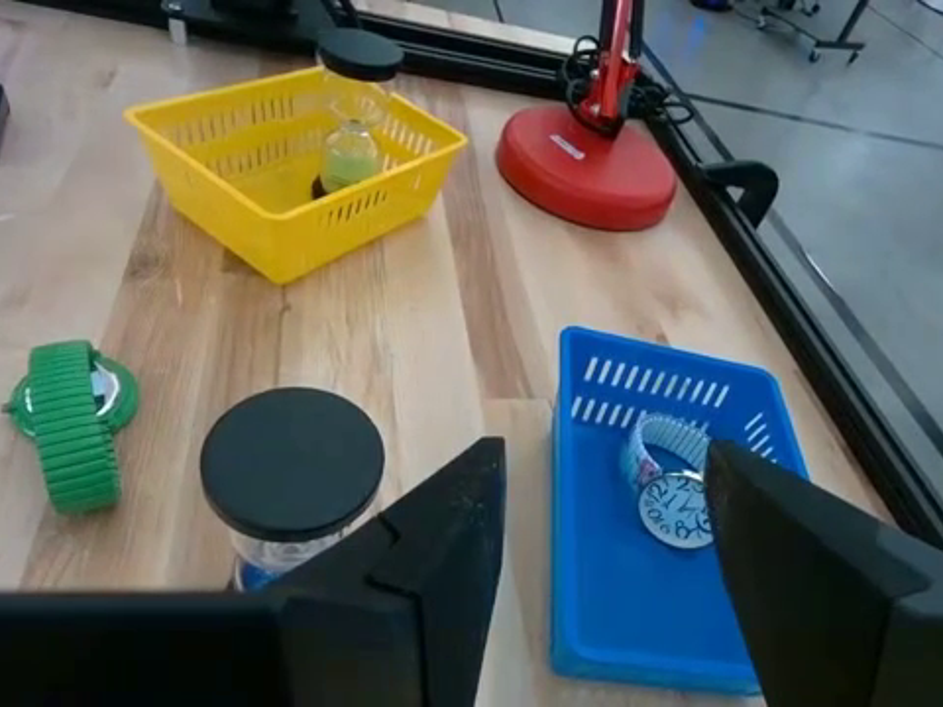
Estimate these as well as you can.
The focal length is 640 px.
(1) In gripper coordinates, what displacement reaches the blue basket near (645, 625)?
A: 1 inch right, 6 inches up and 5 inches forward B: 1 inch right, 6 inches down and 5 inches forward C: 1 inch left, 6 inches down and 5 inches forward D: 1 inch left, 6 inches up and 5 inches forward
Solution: B: 1 inch right, 6 inches down and 5 inches forward
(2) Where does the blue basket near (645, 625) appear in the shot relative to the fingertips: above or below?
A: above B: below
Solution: B: below
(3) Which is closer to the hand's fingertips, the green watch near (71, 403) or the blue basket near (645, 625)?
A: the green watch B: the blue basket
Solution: B: the blue basket
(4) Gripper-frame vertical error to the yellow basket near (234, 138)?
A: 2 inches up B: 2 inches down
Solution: A: 2 inches up
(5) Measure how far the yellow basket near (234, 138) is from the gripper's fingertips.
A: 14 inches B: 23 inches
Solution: A: 14 inches
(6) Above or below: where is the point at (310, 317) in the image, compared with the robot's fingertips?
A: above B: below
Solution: A: above
